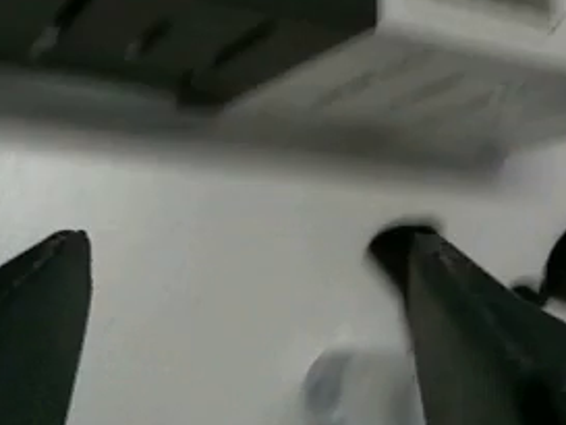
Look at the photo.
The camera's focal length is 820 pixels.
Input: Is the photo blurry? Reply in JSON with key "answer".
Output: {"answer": "yes"}
Input: Estimate depth: the point at (222, 235). Round it.
Output: 0.38 m
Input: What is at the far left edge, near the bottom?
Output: A dark gripper finger
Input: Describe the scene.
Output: A blurry close-up shows a pale surface between two dark gripper fingers. Across the top is a slotted structure, dark on the left and pale on the right. A translucent, pale object sits near the bottom, and some black objects are on the right, partly hidden by a finger.
Input: Depth of the point at (455, 423) from the viewer? Round it.
Output: 0.11 m
